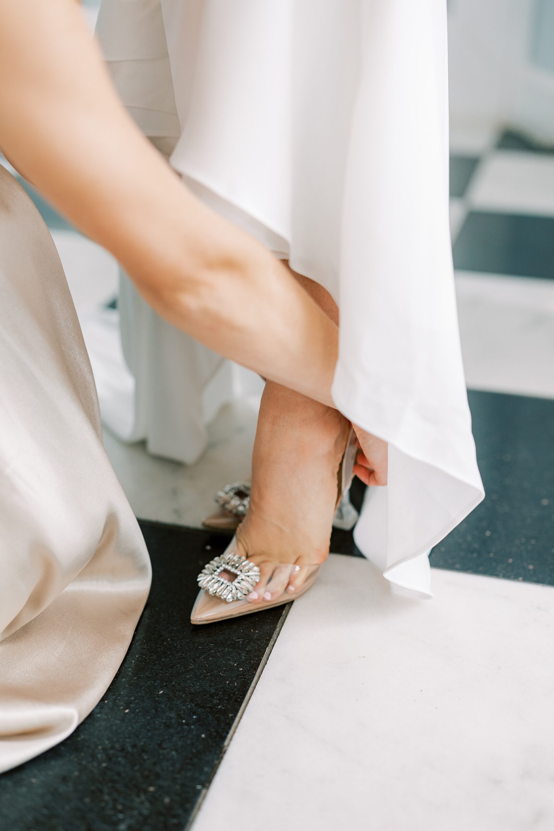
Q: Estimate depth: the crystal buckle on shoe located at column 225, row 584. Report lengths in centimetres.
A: The crystal buckle on shoe located at column 225, row 584 has a depth from the camera of 108.5 centimeters.
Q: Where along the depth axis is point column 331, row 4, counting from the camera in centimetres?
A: Relative to the camera, point column 331, row 4 sits at a depth of 94.1 centimeters.
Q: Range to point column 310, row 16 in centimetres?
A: The distance from the camera to point column 310, row 16 is 94.6 centimeters.
